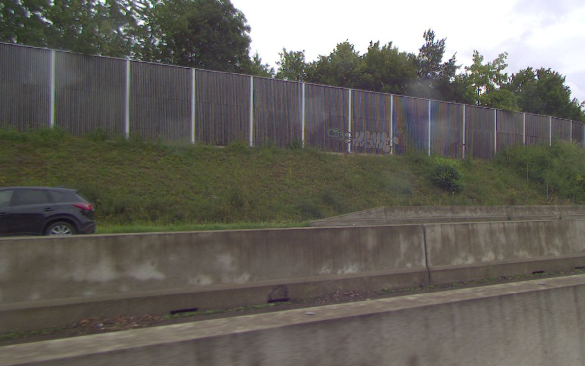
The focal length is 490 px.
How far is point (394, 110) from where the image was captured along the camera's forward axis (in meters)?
39.9

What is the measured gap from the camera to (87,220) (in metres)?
14.3

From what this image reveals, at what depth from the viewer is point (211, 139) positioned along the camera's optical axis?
3365cm

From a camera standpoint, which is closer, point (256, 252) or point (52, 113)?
point (256, 252)

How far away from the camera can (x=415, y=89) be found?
4368 cm

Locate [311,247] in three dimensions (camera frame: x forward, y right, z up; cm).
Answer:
(651, 26, -82)

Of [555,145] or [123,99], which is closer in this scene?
[123,99]

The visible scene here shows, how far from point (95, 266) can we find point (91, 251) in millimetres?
158

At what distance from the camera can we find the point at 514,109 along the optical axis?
150 feet

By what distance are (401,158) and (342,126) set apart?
530 cm

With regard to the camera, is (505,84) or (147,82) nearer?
(147,82)

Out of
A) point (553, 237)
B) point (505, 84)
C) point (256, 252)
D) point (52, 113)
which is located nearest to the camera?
point (256, 252)

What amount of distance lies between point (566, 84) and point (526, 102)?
450cm

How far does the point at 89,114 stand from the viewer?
3088cm

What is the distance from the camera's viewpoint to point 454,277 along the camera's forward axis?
733 cm

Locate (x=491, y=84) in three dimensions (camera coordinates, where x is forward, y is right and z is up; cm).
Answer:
(4856, 2059, 981)

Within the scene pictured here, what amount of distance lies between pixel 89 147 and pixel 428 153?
2538 centimetres

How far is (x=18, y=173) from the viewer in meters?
25.6

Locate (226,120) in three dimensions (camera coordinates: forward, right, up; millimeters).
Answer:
(34281, -4484, 4111)

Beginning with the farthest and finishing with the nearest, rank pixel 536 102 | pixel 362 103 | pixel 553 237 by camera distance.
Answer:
pixel 536 102 > pixel 362 103 > pixel 553 237

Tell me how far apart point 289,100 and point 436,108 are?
14088 mm

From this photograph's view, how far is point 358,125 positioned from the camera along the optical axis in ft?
126

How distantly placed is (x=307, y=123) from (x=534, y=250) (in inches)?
1144
